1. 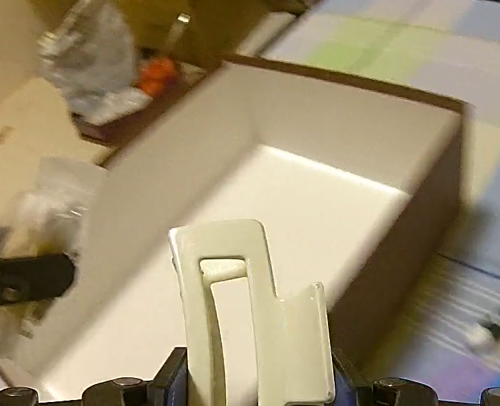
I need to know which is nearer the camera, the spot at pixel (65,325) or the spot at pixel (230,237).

The spot at pixel (230,237)

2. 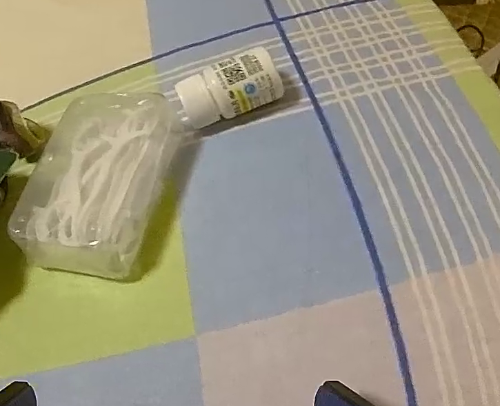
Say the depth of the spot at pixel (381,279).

Roughly 189 mm

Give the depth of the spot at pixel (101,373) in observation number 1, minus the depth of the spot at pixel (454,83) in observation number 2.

125 mm

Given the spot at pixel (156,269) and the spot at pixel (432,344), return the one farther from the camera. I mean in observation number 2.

The spot at pixel (156,269)

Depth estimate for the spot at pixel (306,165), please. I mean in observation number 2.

Roughly 221 mm

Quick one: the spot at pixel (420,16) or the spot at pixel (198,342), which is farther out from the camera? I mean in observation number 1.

The spot at pixel (420,16)

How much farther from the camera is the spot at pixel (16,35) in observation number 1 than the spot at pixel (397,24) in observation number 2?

1088 mm

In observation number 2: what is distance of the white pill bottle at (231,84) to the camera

Roughly 224 mm

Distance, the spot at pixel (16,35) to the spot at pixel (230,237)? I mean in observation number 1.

Roughly 1517 mm

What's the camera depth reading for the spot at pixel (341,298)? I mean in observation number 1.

Roughly 237 mm

